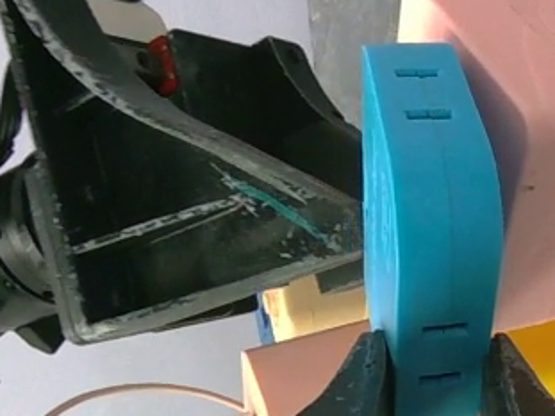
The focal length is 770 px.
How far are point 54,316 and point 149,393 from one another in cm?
43.1

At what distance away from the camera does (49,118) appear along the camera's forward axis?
220 mm

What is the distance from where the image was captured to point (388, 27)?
17.66 inches

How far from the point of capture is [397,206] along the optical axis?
11.8 cm

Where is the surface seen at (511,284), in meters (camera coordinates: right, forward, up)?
(0.046, 0.148, -0.015)

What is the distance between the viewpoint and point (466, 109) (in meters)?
0.126

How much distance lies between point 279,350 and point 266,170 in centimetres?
4.8

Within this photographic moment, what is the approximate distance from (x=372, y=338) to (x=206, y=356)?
0.620 m

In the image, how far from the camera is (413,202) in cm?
11.8

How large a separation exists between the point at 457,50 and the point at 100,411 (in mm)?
651

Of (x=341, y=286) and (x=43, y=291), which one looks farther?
(x=43, y=291)

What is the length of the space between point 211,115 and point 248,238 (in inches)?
3.52

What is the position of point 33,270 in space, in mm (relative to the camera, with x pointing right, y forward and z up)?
(-80, 284, -22)

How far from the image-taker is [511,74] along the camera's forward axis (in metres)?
0.135

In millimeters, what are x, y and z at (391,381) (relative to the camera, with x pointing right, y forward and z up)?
(19, 127, -29)

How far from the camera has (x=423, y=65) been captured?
5.32 inches

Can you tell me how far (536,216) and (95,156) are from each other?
12.9 cm

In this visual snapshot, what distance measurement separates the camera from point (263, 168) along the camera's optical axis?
0.195 meters

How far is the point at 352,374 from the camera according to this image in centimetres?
11.8
